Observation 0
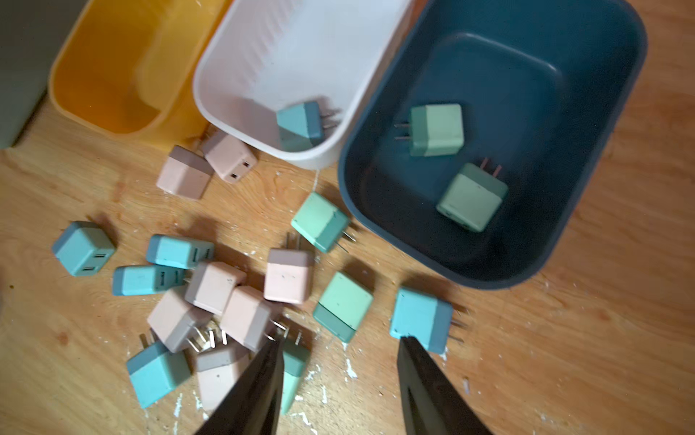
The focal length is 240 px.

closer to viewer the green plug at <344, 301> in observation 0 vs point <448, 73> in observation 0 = green plug at <344, 301> in observation 0
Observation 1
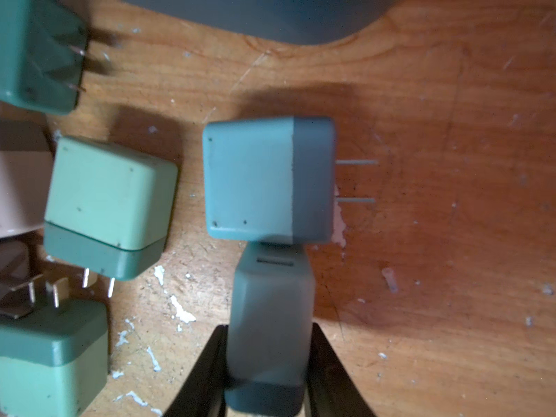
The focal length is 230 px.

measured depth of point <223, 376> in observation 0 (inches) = 8.7
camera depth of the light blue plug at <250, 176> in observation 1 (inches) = 3.1
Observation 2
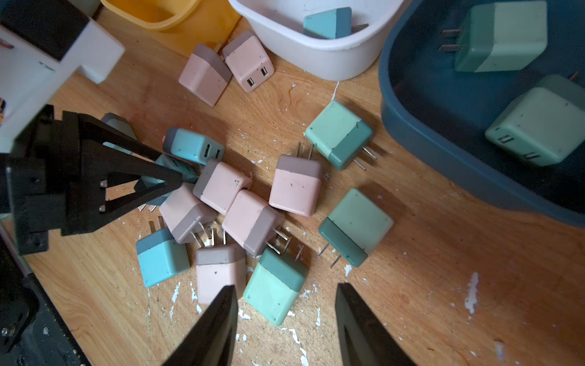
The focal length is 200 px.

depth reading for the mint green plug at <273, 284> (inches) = 6.7
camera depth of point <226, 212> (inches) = 7.7
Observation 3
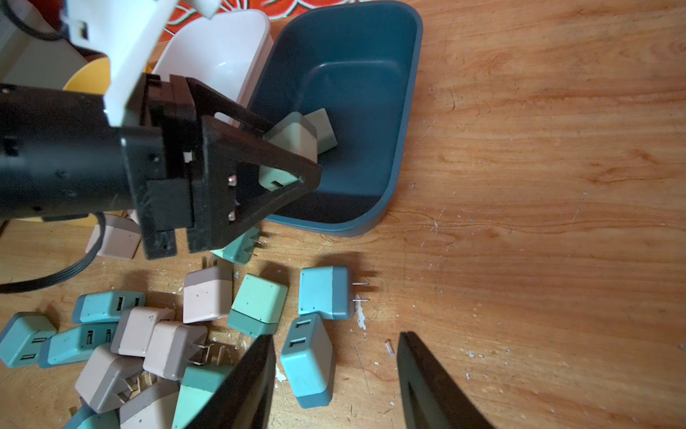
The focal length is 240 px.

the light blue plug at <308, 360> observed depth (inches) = 6.6
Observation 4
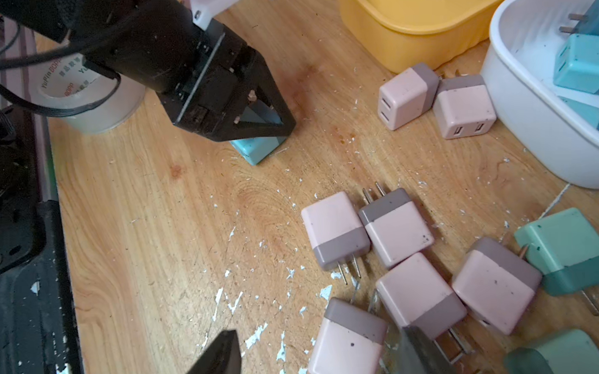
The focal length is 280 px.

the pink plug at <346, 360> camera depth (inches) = 7.0
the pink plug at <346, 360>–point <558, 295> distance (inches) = 6.2
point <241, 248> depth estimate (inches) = 9.8
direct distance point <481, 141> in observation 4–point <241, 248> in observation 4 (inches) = 9.1
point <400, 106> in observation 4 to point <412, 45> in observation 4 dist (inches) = 2.2
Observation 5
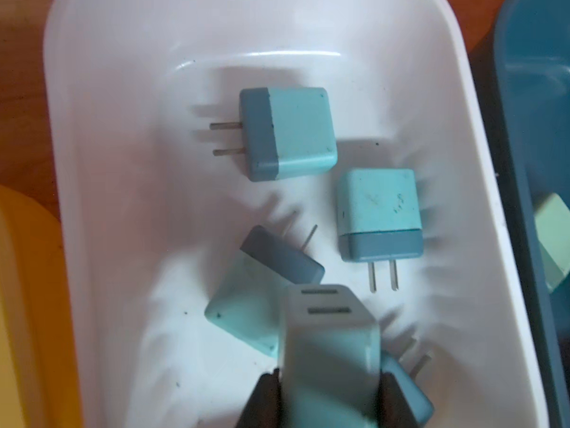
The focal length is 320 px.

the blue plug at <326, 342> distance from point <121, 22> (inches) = 5.7
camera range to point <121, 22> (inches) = 5.5
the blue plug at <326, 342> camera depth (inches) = 2.9
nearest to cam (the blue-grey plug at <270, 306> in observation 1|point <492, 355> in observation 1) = blue-grey plug at <270, 306> in observation 1
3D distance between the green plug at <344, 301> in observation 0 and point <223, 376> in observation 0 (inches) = 5.0
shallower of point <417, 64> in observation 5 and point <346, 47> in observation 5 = point <417, 64> in observation 5
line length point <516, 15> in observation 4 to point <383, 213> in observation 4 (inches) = 7.8
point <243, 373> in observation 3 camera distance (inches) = 2.8
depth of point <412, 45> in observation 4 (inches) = 9.5
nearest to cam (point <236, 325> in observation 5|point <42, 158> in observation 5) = point <236, 325> in observation 5
